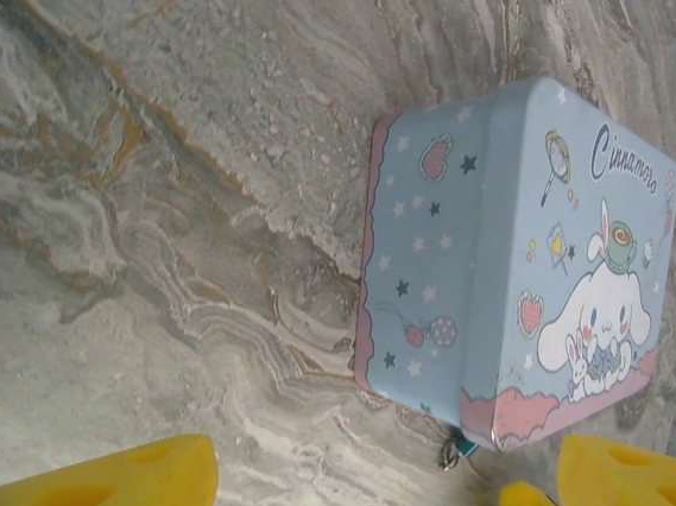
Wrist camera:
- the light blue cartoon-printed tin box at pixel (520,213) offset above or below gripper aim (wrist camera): Up: 1.1 in
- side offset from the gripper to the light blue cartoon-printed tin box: Right: 1.7 in
